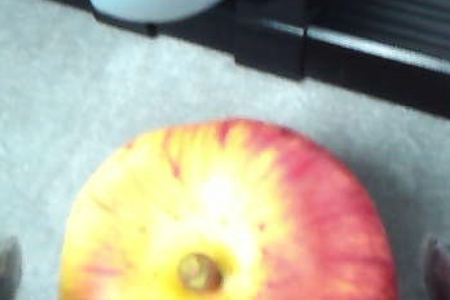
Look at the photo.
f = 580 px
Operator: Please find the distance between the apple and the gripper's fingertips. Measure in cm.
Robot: 2.9
